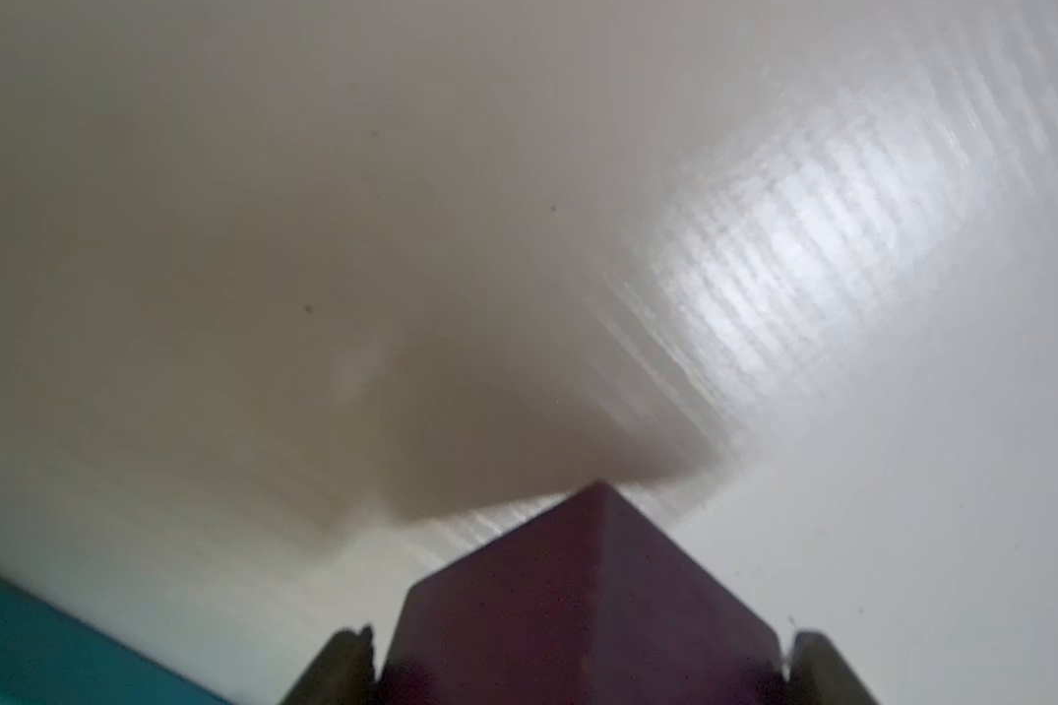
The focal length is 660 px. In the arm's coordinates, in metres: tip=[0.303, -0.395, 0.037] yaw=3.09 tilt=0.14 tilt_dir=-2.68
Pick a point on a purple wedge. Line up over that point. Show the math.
Purple wedge: pixel (587, 658)
Going straight down, the gripper lands at: (581, 667)
Error right in the picture ≈ -0.002 m
Error up in the picture ≈ 0.026 m
Picture right, in the arm's axes = (cos(yaw), sin(yaw)) = (cos(3.09), sin(3.09)) = (-0.999, 0.052)
Picture up, in the arm's axes = (-sin(yaw), cos(yaw)) = (-0.052, -0.999)
Move = error right × picture right + error up × picture up = -0.002 × (-0.999, 0.052) + 0.026 × (-0.052, -0.999) = (0.001, -0.026) m
New position = tip + move = (0.303, -0.395) + (0.001, -0.026) = (0.304, -0.421) m
Length of the move = √(0.001² + (-0.026)²) = 0.026 m
Lined up before the move (within 0.02 m)? 0.026 ≥ 0.02, so no
